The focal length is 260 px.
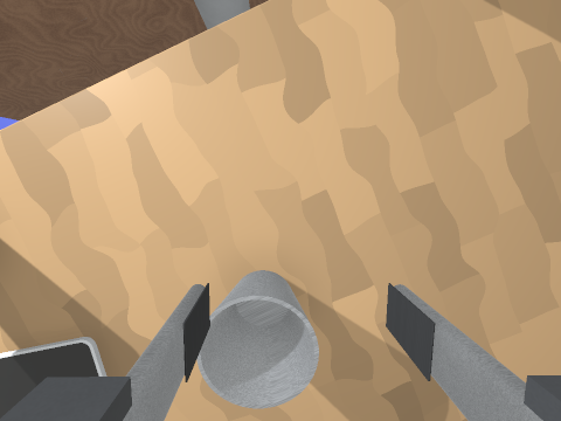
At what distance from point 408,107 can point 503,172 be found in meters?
0.106

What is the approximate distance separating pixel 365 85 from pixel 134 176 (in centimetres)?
22.1

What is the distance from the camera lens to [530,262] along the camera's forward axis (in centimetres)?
25.8

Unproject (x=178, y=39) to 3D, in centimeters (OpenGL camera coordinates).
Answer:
(-26.5, 44.2, -67.4)

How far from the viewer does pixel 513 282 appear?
26.0cm

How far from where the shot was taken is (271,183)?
24.2 centimetres

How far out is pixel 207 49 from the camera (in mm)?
226

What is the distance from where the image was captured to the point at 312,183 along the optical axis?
9.58 inches

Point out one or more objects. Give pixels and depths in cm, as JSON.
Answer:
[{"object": "phone", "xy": [19, 374], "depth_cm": 25.5}, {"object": "cup", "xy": [258, 344], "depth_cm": 23.5}]

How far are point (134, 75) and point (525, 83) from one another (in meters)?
0.340

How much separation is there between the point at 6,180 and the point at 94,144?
0.295 ft

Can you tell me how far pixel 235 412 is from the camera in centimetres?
27.4

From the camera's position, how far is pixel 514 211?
250mm

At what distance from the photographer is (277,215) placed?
24.7 cm

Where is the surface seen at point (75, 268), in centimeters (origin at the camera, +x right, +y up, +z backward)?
(-19.8, -5.5, -25.0)
